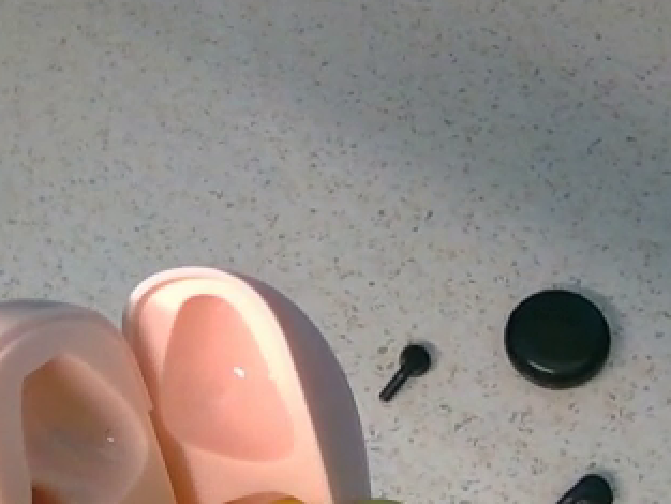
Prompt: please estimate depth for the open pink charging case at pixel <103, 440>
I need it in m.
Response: Roughly 0.086m

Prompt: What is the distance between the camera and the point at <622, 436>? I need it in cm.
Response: Roughly 38.3cm

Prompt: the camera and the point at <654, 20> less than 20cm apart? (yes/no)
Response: No

